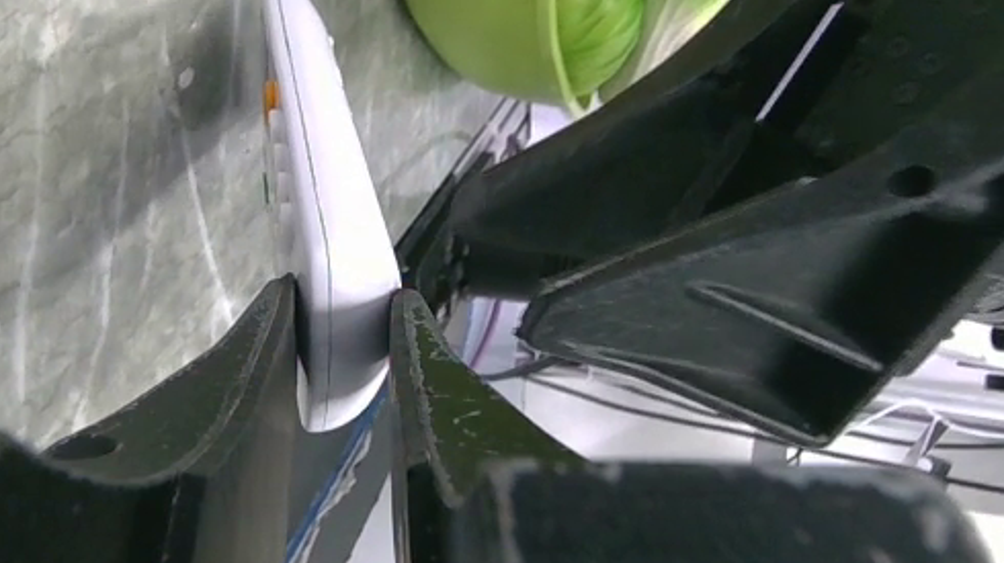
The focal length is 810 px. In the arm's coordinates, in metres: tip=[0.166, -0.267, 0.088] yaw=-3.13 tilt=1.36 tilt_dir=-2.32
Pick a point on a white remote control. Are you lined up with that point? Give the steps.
White remote control: at (332, 236)
Where the gripper would land if lowered straight down: (13, 277)
Error right in the picture ≈ -0.008 m, ignoring height (the point only appears right of the landing spot because of the viewpoint)
Error up in the picture ≈ 0.013 m
Picture right, in the arm's axes = (cos(yaw), sin(yaw)) = (cos(-3.13), sin(-3.13)) = (-1.000, -0.012)
Picture up, in the arm's axes = (-sin(yaw), cos(yaw)) = (0.012, -1.000)
Move = error right · picture right + error up · picture up = -0.008 · (-1.000, -0.012) + 0.013 · (0.012, -1.000) = (0.008, -0.013) m
Target = tip + move = (0.166, -0.267) + (0.008, -0.013) = (0.174, -0.280) m
Distance to move = √(0.008² + (-0.013)²) = 0.015 m
Lined up (within 0.02 m)? 0.015 < 0.02, so yes
